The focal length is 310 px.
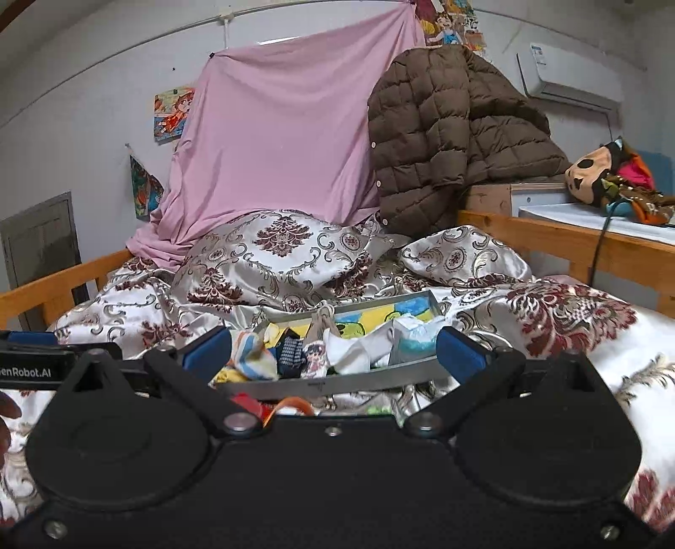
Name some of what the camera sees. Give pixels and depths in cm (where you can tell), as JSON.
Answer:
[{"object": "striped cloth", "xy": [253, 356], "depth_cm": 43.7}, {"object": "plush toy", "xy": [599, 173]}]

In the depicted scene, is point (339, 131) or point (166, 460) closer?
point (166, 460)

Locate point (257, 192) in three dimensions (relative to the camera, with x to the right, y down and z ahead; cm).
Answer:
(-33.9, -29.1, 123.9)

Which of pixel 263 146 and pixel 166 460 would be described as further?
pixel 263 146

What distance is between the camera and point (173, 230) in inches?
42.42

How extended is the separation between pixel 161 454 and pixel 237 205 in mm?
1266

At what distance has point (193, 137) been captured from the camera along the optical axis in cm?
121.9

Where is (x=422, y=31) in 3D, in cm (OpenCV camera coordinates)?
(44.0, -123.3, 129.2)

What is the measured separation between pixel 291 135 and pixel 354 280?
734mm

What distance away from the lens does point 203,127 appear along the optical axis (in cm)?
122.8

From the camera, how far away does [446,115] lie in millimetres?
813

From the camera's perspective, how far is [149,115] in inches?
52.68

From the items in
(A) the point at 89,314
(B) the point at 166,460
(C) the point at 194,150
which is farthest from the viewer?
(C) the point at 194,150

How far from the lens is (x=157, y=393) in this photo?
7.2 centimetres

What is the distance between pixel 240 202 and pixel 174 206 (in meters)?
0.277

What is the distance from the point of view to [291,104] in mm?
1245

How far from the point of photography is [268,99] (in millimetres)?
1238

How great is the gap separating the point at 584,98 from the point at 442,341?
2.150 meters
